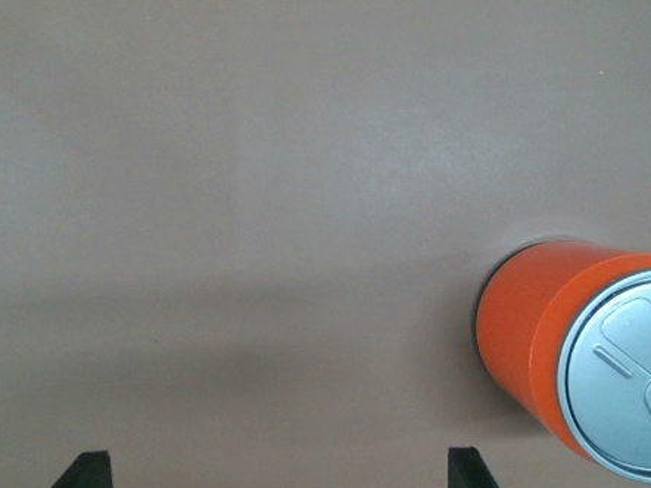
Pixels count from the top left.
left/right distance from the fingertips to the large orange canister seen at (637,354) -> right: 10.1 in
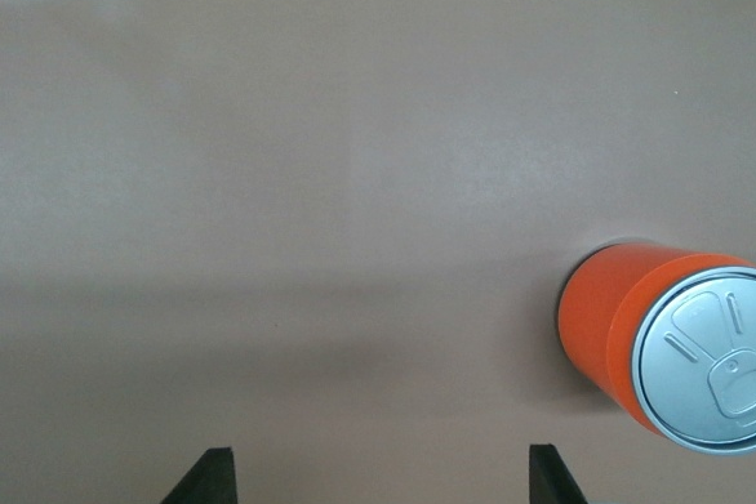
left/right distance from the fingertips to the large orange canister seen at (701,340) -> right: 10.2 in
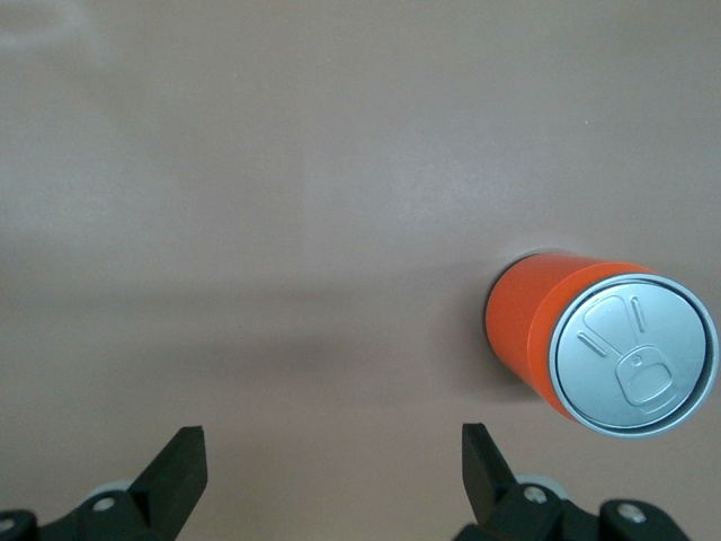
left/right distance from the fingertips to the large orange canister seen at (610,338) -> right: 10.1 in
